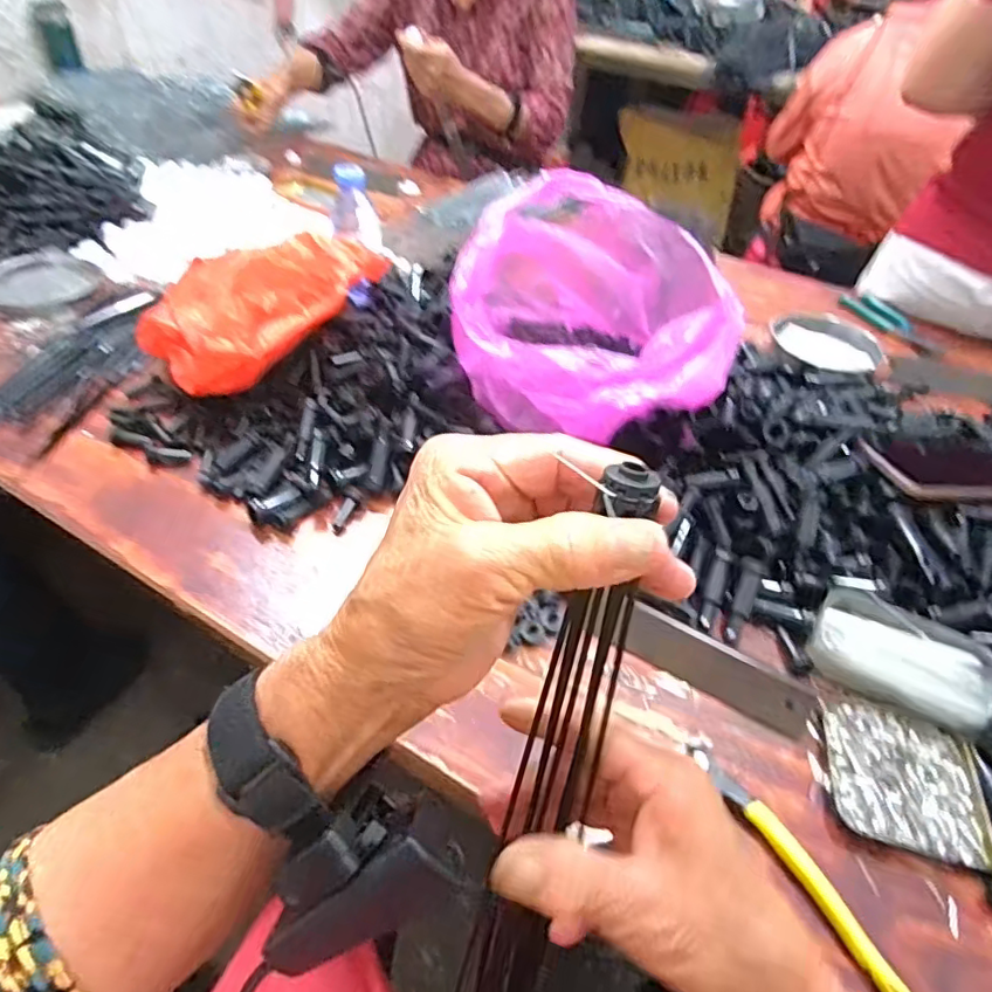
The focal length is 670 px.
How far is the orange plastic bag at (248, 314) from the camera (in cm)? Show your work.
Edges: (177, 388), (353, 242)
Real size ≈ 23.7 cm
Apparent size = √((353 − 177)² + (388 − 242)²) = 229 px
Distance from the camera = focal length × real size ÷ apparent size = 670 × 23.7 ÷ 229 = 69.3 cm
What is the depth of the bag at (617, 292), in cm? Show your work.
Edges: (448, 306), (740, 306)
Real size ≈ 27.3 cm
Apparent size = 740 − 448 = 292 px
Distance from the camera = focal length × real size ÷ apparent size = 670 × 27.3 ÷ 292 = 62.6 cm
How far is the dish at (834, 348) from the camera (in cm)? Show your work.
Edges: (771, 325), (883, 362)
Real size ≈ 14.3 cm
Apparent size = √((883 − 771)² + (362 − 325)²) = 118 px
Distance from the camera = focal length × real size ÷ apparent size = 670 × 14.3 ÷ 118 = 81.2 cm
